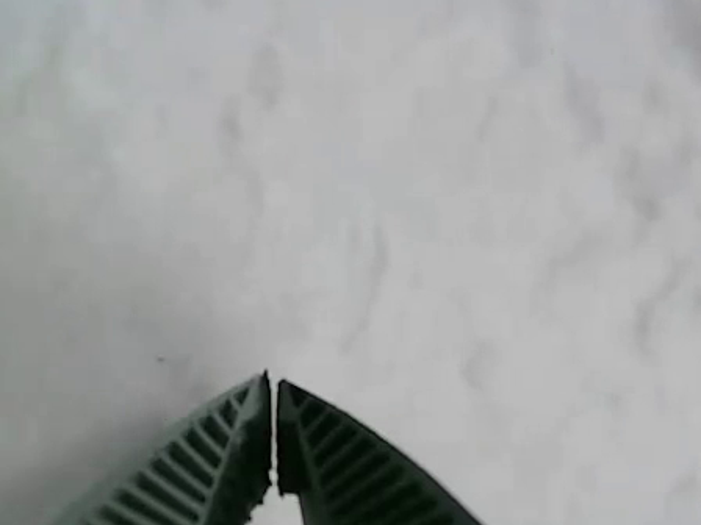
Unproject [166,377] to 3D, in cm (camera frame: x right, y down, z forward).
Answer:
(-3.7, 2.3, 13.9)

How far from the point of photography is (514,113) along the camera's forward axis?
0.520 feet

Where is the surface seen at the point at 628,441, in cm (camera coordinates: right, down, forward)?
(5.7, 3.7, 14.9)

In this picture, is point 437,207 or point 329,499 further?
point 437,207

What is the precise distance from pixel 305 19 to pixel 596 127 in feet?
0.23

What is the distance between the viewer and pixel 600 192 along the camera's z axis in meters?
0.16

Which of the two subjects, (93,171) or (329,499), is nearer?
(329,499)

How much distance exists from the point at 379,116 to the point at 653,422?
86 mm

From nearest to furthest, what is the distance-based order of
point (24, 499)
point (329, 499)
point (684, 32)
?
point (329, 499)
point (24, 499)
point (684, 32)

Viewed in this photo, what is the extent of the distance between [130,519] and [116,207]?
0.239ft

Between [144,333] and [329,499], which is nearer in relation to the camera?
[329,499]

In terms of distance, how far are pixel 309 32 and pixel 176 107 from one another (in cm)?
3.4

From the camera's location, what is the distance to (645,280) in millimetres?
156

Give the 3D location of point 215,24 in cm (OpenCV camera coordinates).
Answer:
(-3.0, -5.2, 15.3)

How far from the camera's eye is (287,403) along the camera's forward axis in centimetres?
11.9

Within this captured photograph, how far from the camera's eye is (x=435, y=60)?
15.8 centimetres

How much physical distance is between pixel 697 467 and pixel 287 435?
90 millimetres

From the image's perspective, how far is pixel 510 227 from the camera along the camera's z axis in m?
0.15

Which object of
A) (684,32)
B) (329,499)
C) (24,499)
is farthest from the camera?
(684,32)

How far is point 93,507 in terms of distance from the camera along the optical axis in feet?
0.30

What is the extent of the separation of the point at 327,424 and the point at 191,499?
2.7 centimetres

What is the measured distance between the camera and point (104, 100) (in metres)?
0.15

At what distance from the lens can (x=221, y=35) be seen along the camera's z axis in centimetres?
15.3
